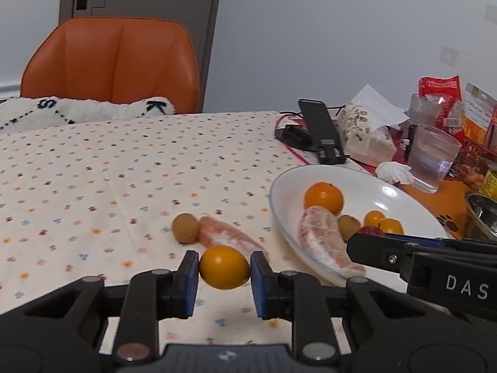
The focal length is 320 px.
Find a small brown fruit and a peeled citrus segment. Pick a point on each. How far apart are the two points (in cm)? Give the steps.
Small brown fruit: at (185, 227), depth: about 27.2 cm
Peeled citrus segment: at (228, 235), depth: about 26.6 cm
Difference across the image: about 3.7 cm
Depth difference = 27.2 - 26.6 = 0.6 cm
Straight-line distance = sqrt(difference across the image^2 + depth difference^2) = sqrt(3.7^2 + 0.6^2) = 3.7 cm
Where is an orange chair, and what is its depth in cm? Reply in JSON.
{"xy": [115, 67], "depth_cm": 76.9}
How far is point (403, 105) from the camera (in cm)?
86.2
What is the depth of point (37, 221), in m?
0.26
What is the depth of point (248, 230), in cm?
31.0
